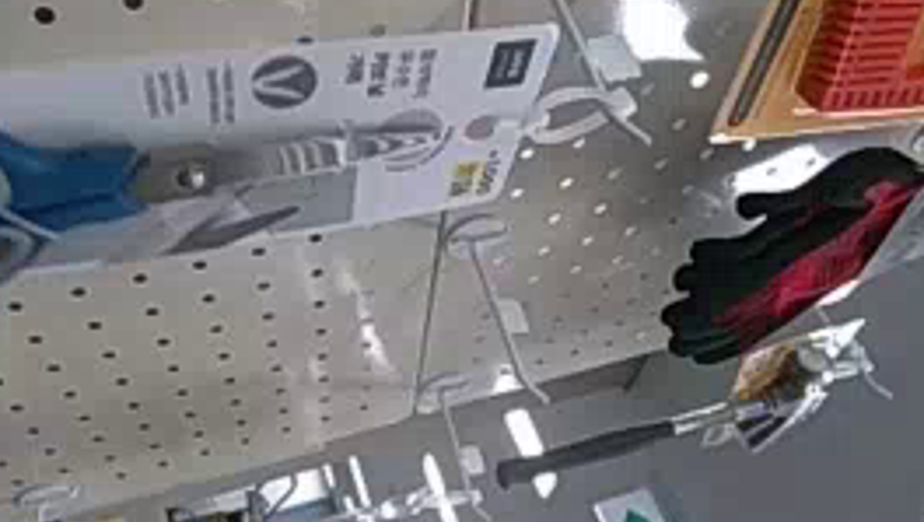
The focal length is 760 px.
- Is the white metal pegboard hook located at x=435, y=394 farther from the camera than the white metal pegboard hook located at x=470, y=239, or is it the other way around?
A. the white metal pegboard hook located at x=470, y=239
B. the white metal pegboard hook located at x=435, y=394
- B
